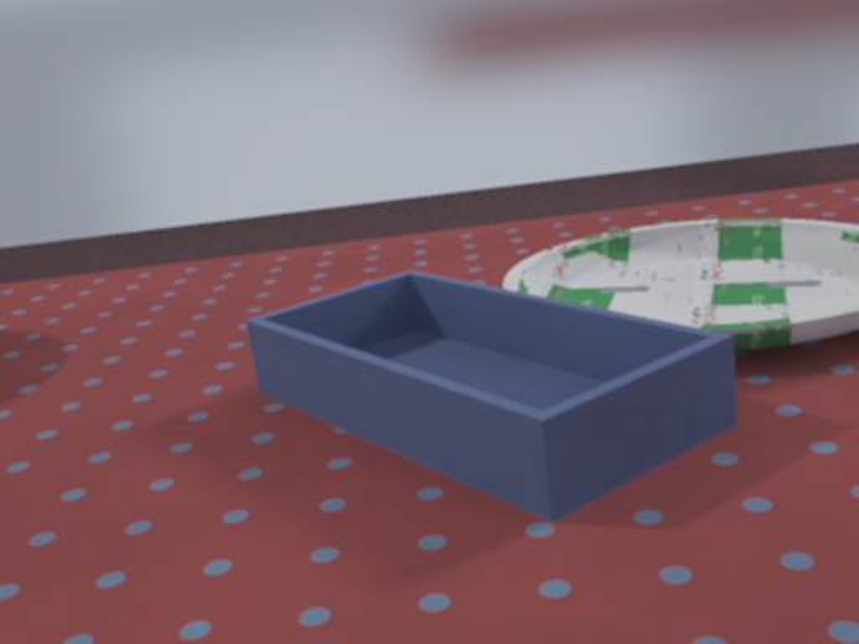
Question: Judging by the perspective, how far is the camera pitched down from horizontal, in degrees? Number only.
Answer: 17

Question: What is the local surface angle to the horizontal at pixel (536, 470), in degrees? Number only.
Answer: 90

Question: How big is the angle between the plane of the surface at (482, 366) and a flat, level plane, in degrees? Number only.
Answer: 0

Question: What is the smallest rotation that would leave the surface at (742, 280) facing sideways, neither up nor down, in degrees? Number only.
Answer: 90

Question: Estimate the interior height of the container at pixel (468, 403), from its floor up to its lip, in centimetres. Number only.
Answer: 1.9

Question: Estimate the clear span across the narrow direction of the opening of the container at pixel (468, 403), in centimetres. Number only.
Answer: 5.5

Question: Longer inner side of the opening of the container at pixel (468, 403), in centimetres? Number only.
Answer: 12.0

